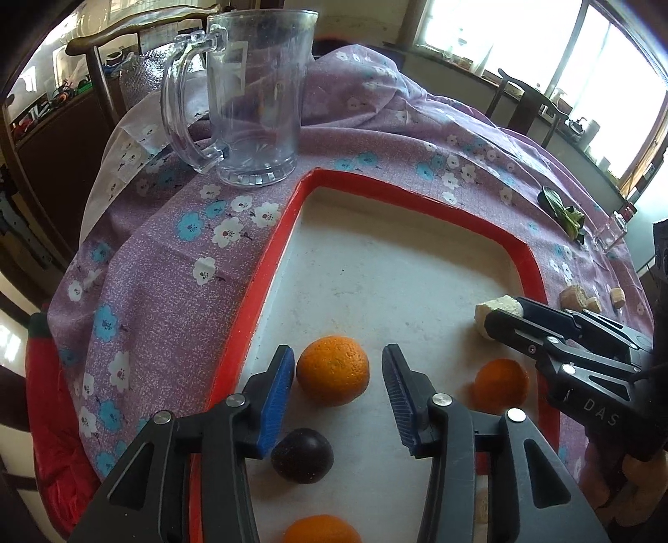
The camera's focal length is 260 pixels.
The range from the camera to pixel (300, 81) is 150 mm.
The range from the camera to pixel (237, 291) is 152 mm.
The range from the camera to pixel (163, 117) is 105 mm.
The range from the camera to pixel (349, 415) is 124 mm.
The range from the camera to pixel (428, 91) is 1113 mm.
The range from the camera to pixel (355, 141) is 244 mm.
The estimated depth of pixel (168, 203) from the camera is 173 mm.
